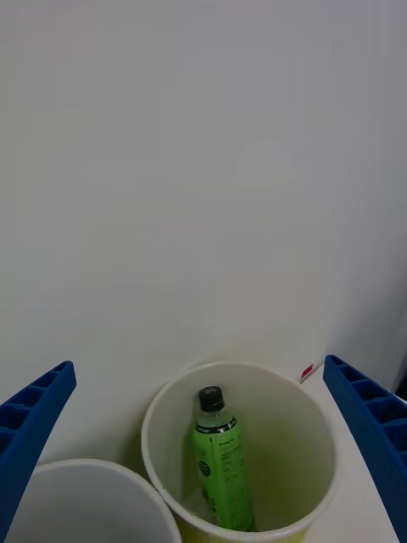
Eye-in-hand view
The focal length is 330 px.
What's the camera's distance to the spot at x=118, y=5? (Unit: m) Number only.
0.244

What's the z-distance of the spot at x=232, y=507 from the camera? (Unit: m) Number only.
0.403

the spot at x=185, y=373 further than 0.17 m from cam
yes

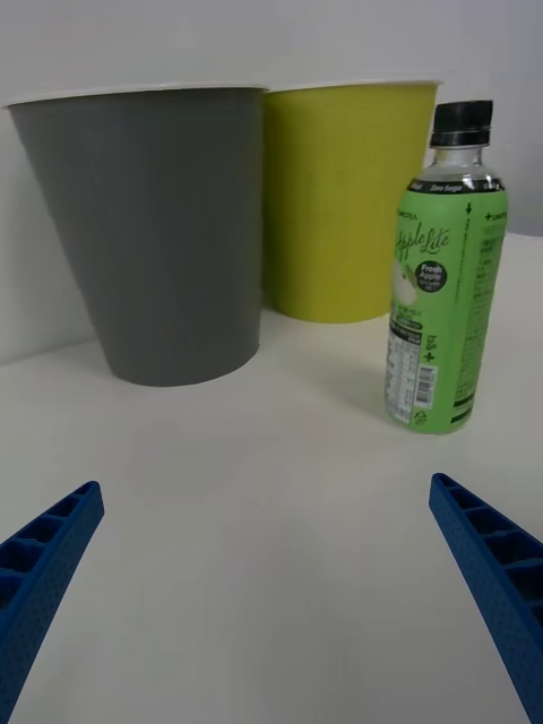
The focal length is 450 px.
What's the camera's distance to the spot at x=339, y=334? (Unit: m) Number only.
0.468

What's the z-distance of the spot at x=507, y=514 from the camera? (Unit: m) Number only.
0.247

the spot at x=514, y=447 further than 0.44 m from cam
no

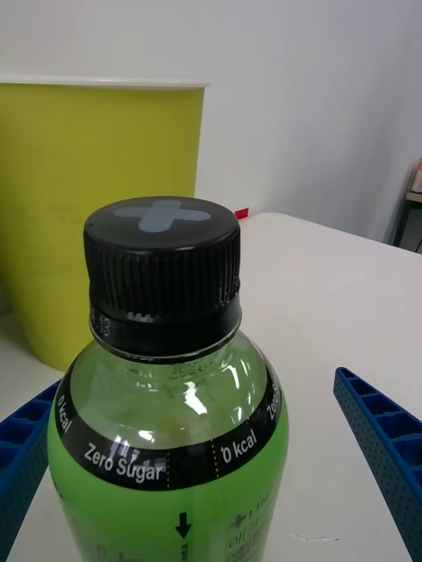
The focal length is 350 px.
What's the camera's distance to the spot at x=124, y=142? (Unit: m) Number only.
0.208

What's the z-distance of the spot at x=337, y=407 from the camera? (Unit: m) Number only.
0.289

the spot at x=314, y=121 further than 0.42 m from cam
yes

